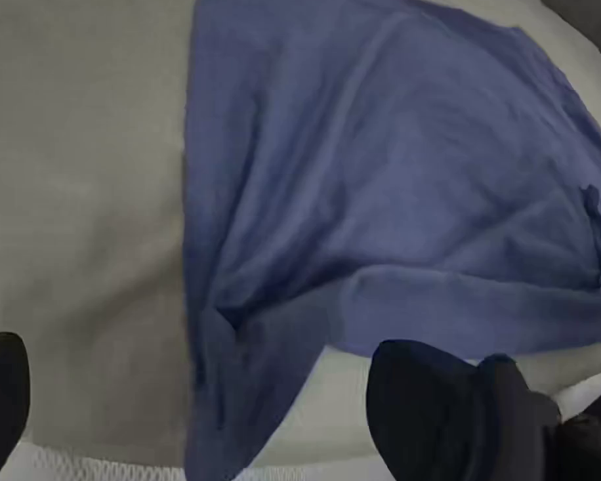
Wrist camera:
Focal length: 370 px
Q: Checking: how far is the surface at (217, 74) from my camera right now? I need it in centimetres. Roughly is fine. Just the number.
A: 25
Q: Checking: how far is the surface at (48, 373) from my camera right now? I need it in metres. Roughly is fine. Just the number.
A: 0.14
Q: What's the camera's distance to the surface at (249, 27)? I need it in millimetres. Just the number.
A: 291
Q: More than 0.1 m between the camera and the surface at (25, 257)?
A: Yes
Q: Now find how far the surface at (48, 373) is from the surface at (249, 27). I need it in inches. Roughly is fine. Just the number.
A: 12
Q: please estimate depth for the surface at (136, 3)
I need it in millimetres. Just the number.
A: 269
